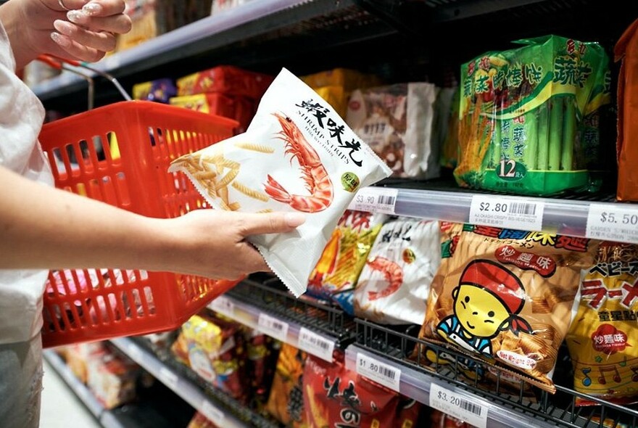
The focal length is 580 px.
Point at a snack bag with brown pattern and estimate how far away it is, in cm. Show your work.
Pixel: (508, 299)
Edges: (441, 344), (594, 241)
Size in pixels = √((594 − 441)² + (344 − 241)²) = 184 px
True size ≈ 18.8 cm
Depth = focal length × true size ÷ size in pixels = 580 × 18.8 ÷ 184 = 59.3 cm
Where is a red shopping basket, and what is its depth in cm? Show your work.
Pixel: (135, 186)
Edges: (112, 336), (142, 101)
Size in pixels = √((142 − 112)² + (336 − 101)²) = 237 px
True size ≈ 24.2 cm
Depth = focal length × true size ÷ size in pixels = 580 × 24.2 ÷ 237 = 59.2 cm
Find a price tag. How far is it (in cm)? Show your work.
Pixel: (507, 212)
Edges: (470, 208), (542, 216)
Size in pixels = √((542 − 470)² + (216 − 208)²) = 72 px
True size ≈ 7.0 cm
Depth = focal length × true size ÷ size in pixels = 580 × 7.0 ÷ 72 = 56.4 cm
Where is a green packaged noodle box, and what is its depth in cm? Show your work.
Pixel: (533, 117)
Edges: (483, 188), (586, 43)
Size in pixels = √((586 − 483)² + (188 − 43)²) = 178 px
True size ≈ 18.0 cm
Depth = focal length × true size ÷ size in pixels = 580 × 18.0 ÷ 178 = 58.7 cm
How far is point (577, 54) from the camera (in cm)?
56.9
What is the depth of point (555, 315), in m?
0.569
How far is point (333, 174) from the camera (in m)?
0.526
